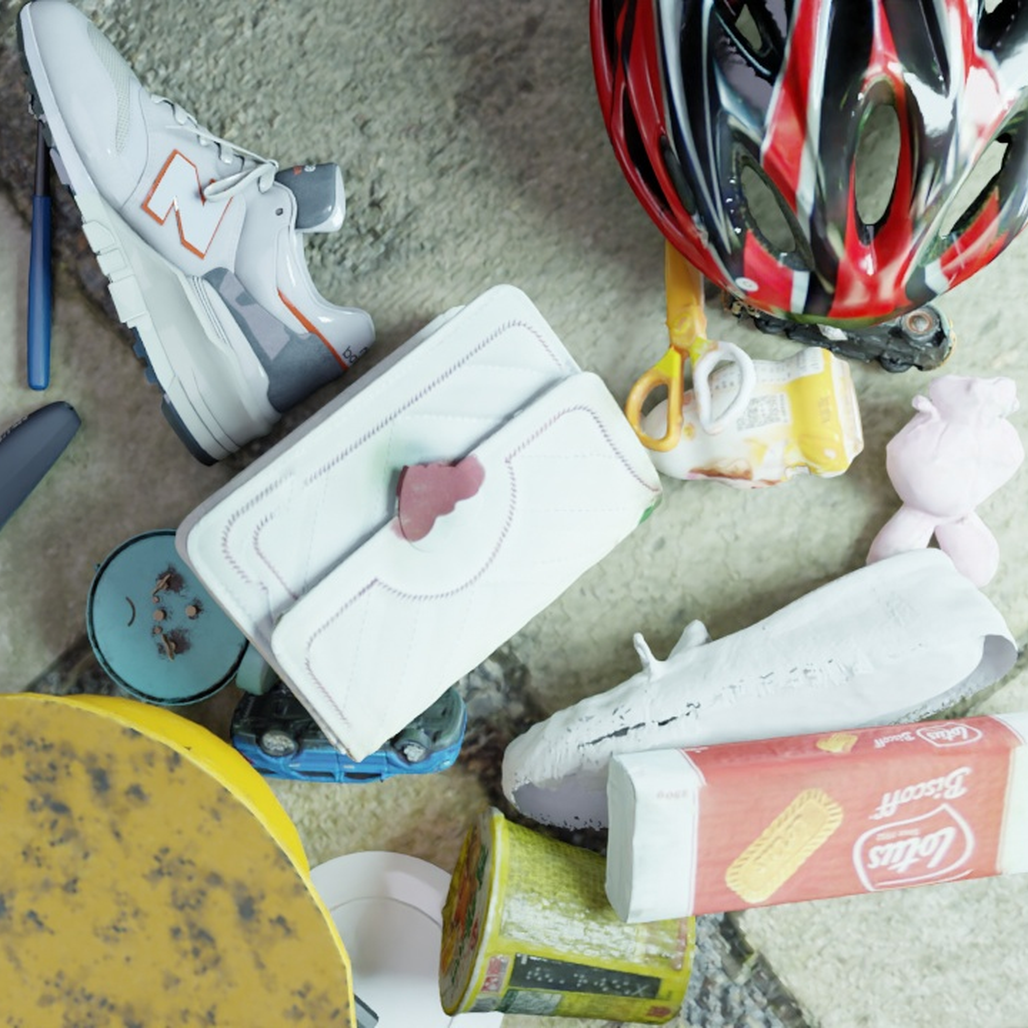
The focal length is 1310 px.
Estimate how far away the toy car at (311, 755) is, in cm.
66.8
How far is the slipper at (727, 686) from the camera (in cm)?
63.1
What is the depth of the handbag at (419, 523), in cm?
61.0
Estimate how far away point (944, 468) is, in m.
0.609
